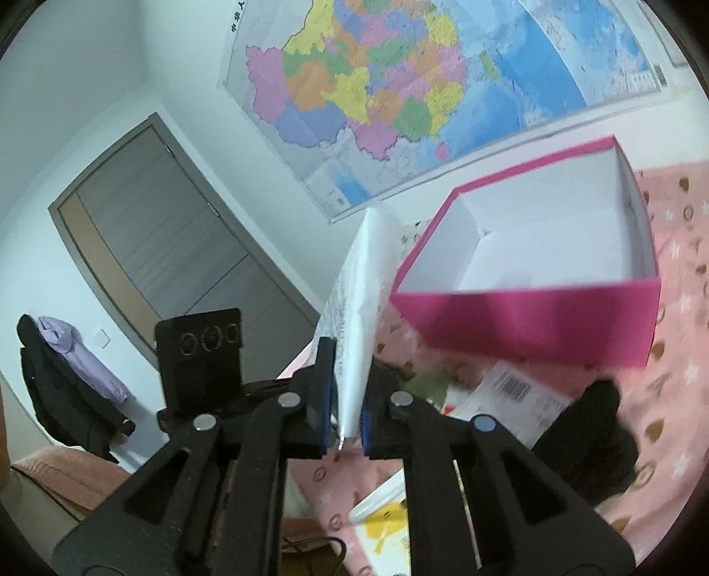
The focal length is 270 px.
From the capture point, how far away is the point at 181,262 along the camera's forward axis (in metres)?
1.29

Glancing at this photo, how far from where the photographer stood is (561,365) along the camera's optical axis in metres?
0.19

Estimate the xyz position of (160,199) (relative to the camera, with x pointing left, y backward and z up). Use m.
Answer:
(1.024, -1.223, 0.439)

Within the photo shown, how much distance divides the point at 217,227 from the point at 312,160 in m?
0.92

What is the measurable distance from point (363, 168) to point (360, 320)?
57.4 cm

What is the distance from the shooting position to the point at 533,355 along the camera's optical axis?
0.21 metres

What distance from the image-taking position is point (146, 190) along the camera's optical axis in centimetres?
117.8

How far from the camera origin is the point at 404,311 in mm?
319

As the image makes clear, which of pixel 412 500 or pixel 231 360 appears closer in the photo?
pixel 412 500

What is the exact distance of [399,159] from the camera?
1.646 ft

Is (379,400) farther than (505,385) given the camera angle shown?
No

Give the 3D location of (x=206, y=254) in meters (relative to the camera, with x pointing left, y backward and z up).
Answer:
(0.752, -1.352, 0.131)

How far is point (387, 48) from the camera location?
0.32m

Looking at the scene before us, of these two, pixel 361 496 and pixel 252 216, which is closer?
pixel 361 496

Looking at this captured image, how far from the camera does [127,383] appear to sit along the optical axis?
1.09 meters

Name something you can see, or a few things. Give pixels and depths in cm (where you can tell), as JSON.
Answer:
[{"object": "pink box", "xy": [532, 310], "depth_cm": 17.2}, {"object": "white labelled packet", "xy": [514, 395], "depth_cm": 17.2}, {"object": "black cloth", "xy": [590, 439]}]

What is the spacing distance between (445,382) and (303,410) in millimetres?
188

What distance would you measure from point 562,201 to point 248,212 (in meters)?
1.43
